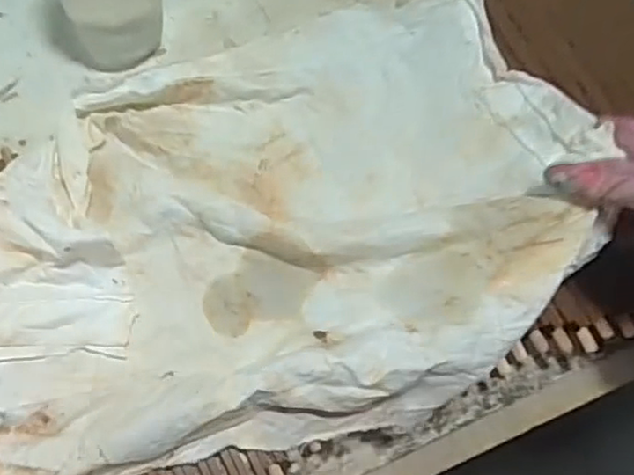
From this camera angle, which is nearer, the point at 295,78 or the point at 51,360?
the point at 51,360

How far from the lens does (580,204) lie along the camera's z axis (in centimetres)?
40.7

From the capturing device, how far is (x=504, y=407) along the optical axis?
0.479 metres

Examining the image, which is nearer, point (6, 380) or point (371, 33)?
point (6, 380)

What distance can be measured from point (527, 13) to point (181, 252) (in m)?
0.330

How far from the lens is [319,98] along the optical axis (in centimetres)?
46.8

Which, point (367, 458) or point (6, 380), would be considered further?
point (367, 458)

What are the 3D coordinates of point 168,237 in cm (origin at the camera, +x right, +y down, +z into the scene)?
(-10.2, 0.1, 41.2)

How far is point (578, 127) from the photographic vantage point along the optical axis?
444 mm

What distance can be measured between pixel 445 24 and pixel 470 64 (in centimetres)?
3.6

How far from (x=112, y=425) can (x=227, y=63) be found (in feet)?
0.895

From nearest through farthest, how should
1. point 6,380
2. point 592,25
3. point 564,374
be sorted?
point 6,380 → point 564,374 → point 592,25

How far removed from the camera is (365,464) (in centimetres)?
44.1

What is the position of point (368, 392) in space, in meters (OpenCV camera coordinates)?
(0.028, 0.095, 0.382)

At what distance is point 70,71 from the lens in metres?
0.506

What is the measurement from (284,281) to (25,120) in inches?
9.98

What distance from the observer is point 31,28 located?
0.512 m

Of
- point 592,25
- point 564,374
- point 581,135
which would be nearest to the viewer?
point 581,135

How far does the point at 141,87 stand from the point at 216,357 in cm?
19.4

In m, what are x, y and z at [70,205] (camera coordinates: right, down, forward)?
(-0.166, -0.021, 0.403)

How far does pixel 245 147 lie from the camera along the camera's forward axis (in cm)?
44.7

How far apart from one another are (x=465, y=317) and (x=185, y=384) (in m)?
0.171

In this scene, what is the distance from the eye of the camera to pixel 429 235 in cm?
40.8
